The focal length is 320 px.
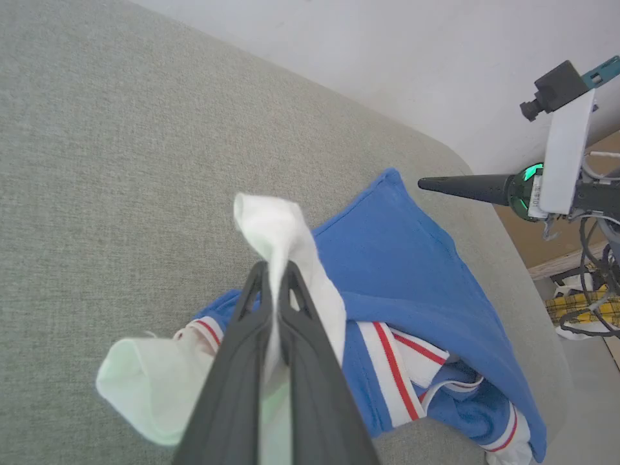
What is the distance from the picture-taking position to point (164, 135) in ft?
0.70

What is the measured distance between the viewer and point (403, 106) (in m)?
0.70

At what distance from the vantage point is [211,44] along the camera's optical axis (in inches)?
12.57

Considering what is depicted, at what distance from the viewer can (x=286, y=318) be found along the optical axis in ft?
0.25

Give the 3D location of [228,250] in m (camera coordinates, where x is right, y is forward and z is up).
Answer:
(-0.052, 0.202, -0.012)

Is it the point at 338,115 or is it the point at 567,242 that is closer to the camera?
the point at 338,115

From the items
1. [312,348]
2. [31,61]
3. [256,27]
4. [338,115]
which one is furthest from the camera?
[256,27]

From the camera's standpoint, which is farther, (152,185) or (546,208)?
(546,208)

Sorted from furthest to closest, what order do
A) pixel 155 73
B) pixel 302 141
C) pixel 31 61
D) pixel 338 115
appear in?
pixel 338 115 → pixel 302 141 → pixel 155 73 → pixel 31 61

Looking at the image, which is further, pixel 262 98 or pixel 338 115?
pixel 338 115

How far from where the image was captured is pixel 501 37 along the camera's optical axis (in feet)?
1.92

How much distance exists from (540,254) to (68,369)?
1.08m

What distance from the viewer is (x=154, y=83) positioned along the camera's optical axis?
0.767 feet

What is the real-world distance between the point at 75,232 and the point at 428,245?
11.63 inches

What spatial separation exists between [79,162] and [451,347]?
0.26 m

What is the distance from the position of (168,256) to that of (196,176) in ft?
0.20

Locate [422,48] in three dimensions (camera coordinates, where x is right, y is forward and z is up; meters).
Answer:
(0.199, 0.574, 0.328)

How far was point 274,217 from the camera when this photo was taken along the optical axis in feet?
0.34

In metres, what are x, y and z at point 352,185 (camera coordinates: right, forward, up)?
(0.042, 0.324, 0.047)

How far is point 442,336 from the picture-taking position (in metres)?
0.23

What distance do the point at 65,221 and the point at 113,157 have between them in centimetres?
5.1

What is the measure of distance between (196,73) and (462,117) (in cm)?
69.8

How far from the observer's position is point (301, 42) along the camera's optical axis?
1.675 ft
